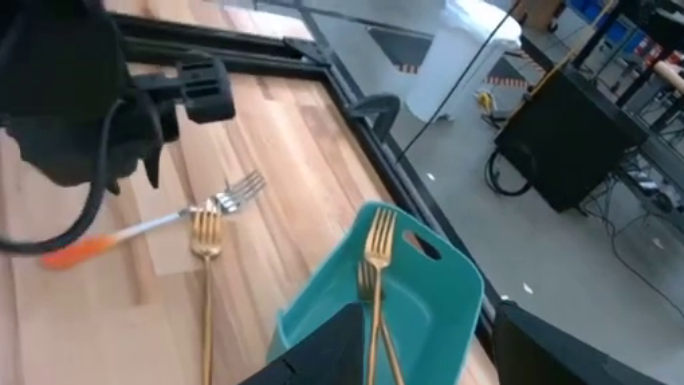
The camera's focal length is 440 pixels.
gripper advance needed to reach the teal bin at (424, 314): 31.7 cm
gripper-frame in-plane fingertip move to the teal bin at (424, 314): 2.3 cm to the right, 18.0 cm down
